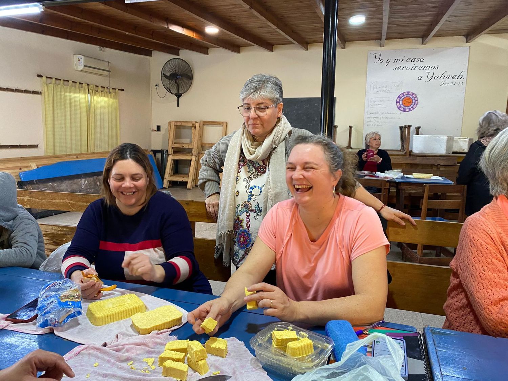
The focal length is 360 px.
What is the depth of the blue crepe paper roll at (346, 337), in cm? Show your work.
Edge pixels: (328, 322), (340, 360)
Physical span across the view ≈ 12.5 cm
Span in pixels = √((340 − 328)² + (360 − 322)²) = 40 px
Distance from the camera = focal length × physical span ÷ span in pixels = 360 × 12.5 ÷ 40 = 112.5 cm
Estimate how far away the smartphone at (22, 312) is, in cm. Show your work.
Edge pixels: (5, 320), (38, 300)
Physical span across the view ≈ 14.5 cm
Span in pixels = √((38 − 5)² + (320 − 300)²) = 39 px
Distance from the camera = focal length × physical span ÷ span in pixels = 360 × 14.5 ÷ 39 = 133.8 cm
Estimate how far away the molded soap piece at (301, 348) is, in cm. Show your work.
Edge pixels: (285, 352), (313, 344)
Physical span across the view ≈ 8.2 cm
Span in pixels = √((313 − 285)² + (352 − 344)²) = 29 px
Distance from the camera = focal length × physical span ÷ span in pixels = 360 × 8.2 ÷ 29 = 101.8 cm
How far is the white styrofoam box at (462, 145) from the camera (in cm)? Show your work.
Edge pixels: (453, 142), (472, 142)
Physical span across the view ≈ 37.2 cm
Span in pixels = 472 − 453 = 19 px
Distance from the camera = focal length × physical span ÷ span in pixels = 360 × 37.2 ÷ 19 = 704.8 cm
